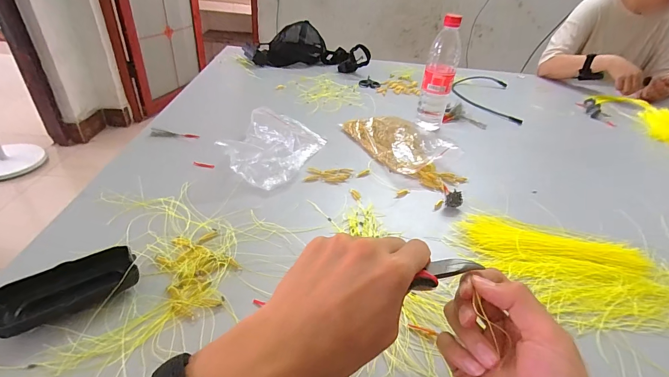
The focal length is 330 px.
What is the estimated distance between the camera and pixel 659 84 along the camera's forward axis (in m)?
0.981

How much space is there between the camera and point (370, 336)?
8.11 inches

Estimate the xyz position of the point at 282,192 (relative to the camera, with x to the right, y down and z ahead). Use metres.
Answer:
(-0.077, 0.005, 0.486)

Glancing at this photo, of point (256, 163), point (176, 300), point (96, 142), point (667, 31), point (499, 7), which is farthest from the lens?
point (96, 142)

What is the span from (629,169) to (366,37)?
147.4 cm

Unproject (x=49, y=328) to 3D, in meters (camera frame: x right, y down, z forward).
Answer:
(-0.250, 0.123, 0.287)

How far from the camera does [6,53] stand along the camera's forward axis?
5.459ft

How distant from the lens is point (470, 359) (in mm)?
223

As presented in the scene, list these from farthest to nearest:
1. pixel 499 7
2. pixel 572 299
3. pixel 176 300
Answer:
pixel 499 7
pixel 572 299
pixel 176 300

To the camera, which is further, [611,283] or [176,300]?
[611,283]

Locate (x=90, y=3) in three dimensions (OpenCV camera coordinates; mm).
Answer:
(-1271, -963, 1707)

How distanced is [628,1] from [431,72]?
0.954m

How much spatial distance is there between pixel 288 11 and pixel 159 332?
178.6 cm

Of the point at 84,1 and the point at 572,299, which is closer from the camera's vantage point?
the point at 572,299

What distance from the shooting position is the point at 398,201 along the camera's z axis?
500mm

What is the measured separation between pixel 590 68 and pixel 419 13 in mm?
953

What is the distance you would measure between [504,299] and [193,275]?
0.291 meters

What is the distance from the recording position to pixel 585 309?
370 mm

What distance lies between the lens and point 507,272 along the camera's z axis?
407 millimetres

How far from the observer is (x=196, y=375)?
19.2 centimetres

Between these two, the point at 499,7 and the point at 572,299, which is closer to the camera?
the point at 572,299

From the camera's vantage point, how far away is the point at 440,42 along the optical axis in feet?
2.099

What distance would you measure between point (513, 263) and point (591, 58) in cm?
98.0
